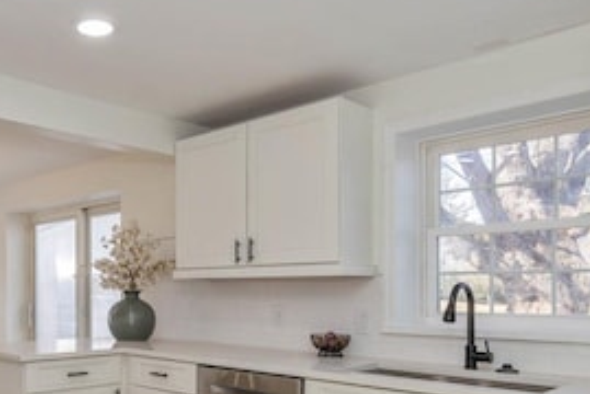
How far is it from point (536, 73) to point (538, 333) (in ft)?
3.62

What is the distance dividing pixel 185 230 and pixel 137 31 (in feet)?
4.51

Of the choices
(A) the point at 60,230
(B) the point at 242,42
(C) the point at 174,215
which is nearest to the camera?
(B) the point at 242,42

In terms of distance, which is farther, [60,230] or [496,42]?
[60,230]

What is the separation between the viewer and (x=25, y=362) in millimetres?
2787

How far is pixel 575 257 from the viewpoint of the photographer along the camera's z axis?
9.64 feet

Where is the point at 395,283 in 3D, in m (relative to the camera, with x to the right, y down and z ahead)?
(0.47, 0.45, 3.21)

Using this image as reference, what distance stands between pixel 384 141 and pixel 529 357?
4.01 ft

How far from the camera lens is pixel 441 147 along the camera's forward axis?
132 inches

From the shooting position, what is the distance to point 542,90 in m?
2.96

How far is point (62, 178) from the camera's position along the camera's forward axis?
16.5 feet

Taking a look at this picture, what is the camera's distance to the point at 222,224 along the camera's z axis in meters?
3.45

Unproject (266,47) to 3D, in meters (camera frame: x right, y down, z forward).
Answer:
(-0.16, -0.65, 2.86)

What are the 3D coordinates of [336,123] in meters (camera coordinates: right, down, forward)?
(0.16, -0.33, 3.12)

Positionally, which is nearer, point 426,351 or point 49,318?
point 426,351

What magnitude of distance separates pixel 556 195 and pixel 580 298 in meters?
0.46

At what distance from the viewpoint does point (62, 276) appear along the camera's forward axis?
206 inches

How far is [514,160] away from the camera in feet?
10.4

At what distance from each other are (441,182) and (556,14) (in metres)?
0.87

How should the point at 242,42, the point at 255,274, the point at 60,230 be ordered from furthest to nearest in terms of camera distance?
the point at 60,230
the point at 255,274
the point at 242,42

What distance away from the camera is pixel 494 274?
313cm

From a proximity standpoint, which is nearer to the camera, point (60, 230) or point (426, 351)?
point (426, 351)

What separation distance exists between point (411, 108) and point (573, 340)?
4.23ft
